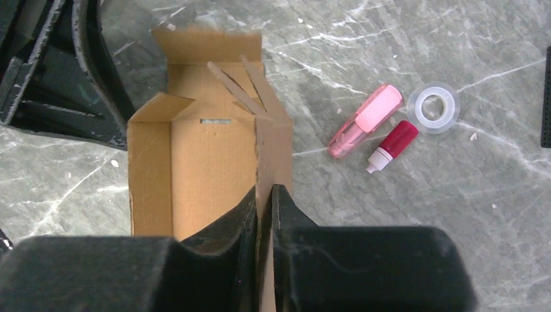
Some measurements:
Prompt: Want the tape roll farther from the image centre? Push it from which side, left or right?
Response: left

Prompt: Suppose the image is mirrored so that its left and right trade places. Is the red bottle at (400,136) then on the left or right side?
Response: left

Prompt: As the camera sees it, are both 'the gripper isn't right of the tape roll' and 'the tape roll isn't left of the gripper' true?
Response: yes

Prompt: Is the left half of the image free of the red bottle at (400,136)?
Response: yes

